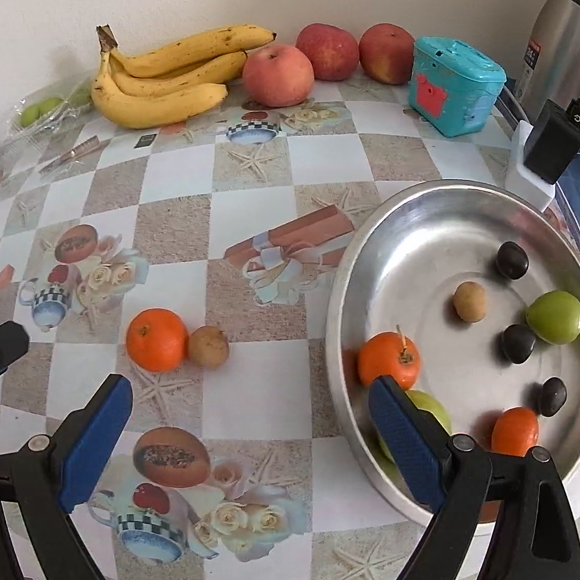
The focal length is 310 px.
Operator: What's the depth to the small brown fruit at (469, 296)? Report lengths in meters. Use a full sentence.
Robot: Relative to the camera, the small brown fruit at (469, 296) sits at a depth of 0.161 meters.
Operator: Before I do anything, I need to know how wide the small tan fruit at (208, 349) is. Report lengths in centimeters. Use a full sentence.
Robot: A gripper closing on the small tan fruit at (208, 349) needs an opening of about 2.3 centimeters.
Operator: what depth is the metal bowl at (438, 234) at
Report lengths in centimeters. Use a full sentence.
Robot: The range from the camera to the metal bowl at (438, 234) is 19.4 centimeters.
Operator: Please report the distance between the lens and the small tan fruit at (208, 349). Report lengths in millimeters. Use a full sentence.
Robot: The small tan fruit at (208, 349) appears at a camera distance of 175 millimeters.
